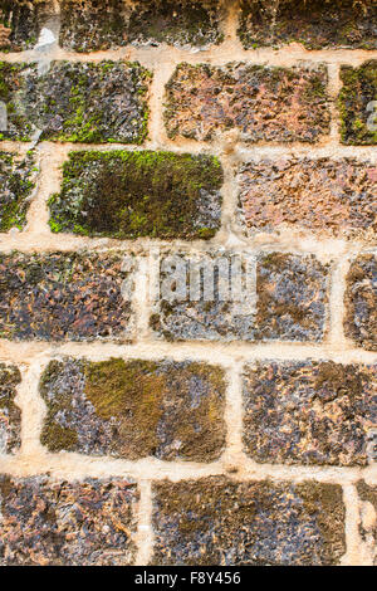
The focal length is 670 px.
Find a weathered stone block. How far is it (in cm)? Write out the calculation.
Location: (246, 522)
Edge pixels: (153, 522), (342, 524)
Apparent size = √((342 − 153)² + (524 − 522)²) = 189 px
Physical size ≈ 35.0 cm
Depth = focal length × physical size ÷ apparent size = 670 × 35.0 ÷ 189 = 124.1 cm
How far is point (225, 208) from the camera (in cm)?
128.8
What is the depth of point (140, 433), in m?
1.269
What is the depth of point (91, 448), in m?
1.274
